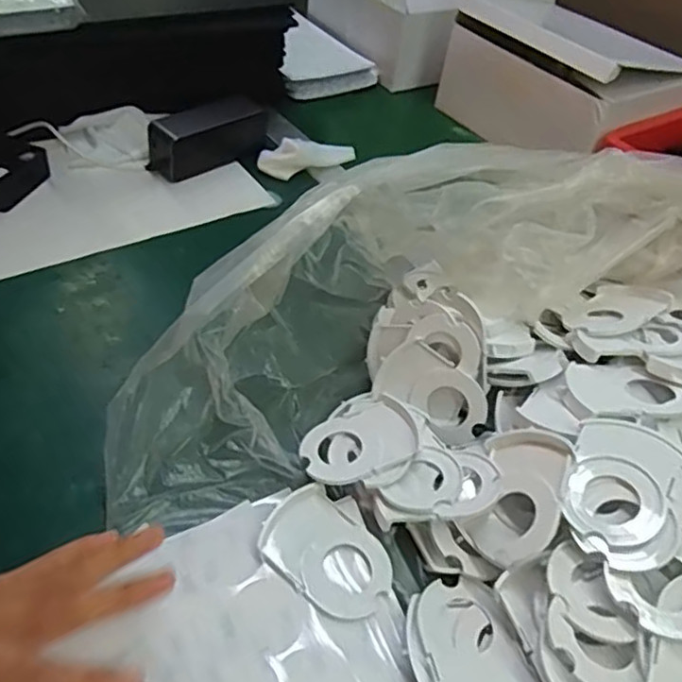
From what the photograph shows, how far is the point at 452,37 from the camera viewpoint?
79.8 cm

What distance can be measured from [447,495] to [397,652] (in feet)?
0.30

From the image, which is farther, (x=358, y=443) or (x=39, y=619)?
(x=358, y=443)

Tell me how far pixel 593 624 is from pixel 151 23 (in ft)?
2.19

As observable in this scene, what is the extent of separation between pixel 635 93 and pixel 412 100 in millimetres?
320

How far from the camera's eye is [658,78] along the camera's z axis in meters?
0.68

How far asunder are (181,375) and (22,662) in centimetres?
18.4

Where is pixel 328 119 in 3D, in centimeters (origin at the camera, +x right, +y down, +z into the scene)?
(-1.8, -31.5, 88.1)

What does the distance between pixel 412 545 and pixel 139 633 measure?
167mm

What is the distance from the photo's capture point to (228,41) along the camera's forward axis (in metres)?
0.72

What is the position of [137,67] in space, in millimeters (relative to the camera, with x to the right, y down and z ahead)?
(-229, -306, 678)

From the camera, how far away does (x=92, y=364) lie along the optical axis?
1.610ft

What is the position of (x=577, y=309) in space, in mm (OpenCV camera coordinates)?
(183, -27, 514)

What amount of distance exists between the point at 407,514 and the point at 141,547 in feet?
0.51

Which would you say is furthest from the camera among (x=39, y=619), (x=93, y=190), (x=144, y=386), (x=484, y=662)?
(x=93, y=190)

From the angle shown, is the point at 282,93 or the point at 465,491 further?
the point at 282,93

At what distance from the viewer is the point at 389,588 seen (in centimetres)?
40.3

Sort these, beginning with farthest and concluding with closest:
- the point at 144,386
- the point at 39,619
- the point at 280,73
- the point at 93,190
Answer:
the point at 280,73 > the point at 93,190 > the point at 144,386 > the point at 39,619

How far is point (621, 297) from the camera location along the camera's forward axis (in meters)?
0.52

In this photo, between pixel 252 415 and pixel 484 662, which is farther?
pixel 252 415

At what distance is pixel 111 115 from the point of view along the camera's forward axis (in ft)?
2.32

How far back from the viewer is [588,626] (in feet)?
1.17

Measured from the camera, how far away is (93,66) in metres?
0.65
